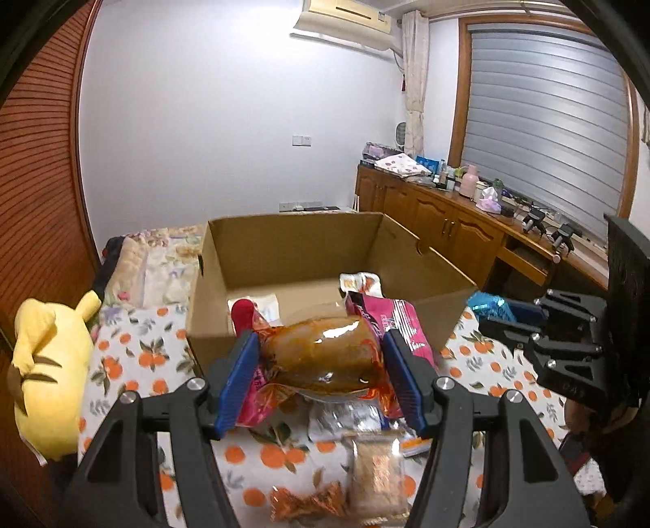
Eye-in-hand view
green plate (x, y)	No green plate visible.
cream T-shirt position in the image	Not in this picture.
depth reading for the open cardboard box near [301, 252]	0.415 m.
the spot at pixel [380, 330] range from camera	0.123 m.
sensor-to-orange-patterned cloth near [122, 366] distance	0.230 m.
